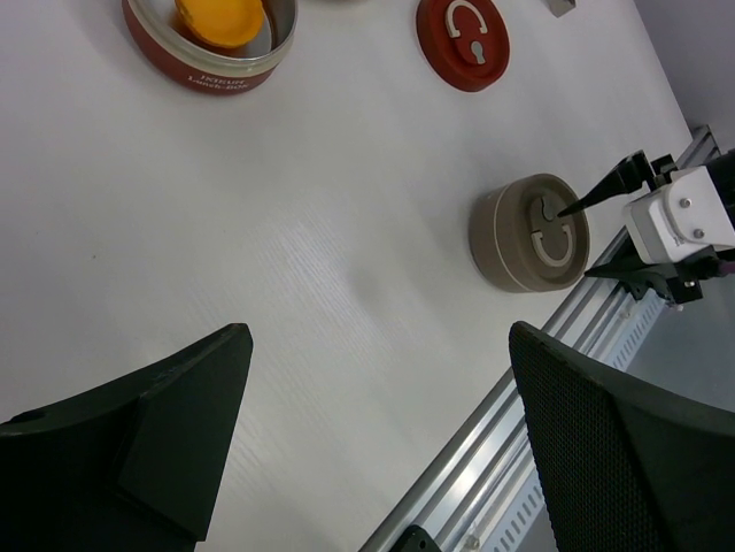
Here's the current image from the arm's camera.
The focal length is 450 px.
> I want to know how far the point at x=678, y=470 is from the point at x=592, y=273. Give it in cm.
39.4 cm
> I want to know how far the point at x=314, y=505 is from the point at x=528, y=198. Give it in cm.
33.1 cm
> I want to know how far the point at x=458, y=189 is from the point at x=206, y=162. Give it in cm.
24.9 cm
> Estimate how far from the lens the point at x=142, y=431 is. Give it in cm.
8.4 cm
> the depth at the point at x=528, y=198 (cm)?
43.0 cm
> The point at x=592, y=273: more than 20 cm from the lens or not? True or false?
true
